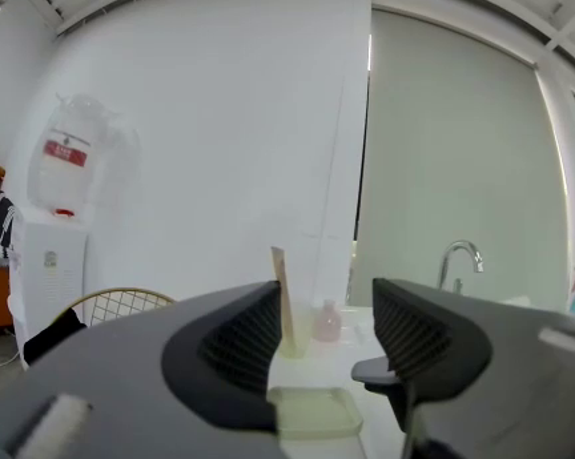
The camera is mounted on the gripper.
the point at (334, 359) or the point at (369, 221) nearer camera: The point at (334, 359).
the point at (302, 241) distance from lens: 60.4 cm.
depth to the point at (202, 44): 72.5 cm.
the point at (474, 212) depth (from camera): 66.7 cm.
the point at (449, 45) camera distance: 66.8 cm.
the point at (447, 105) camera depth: 68.5 cm.
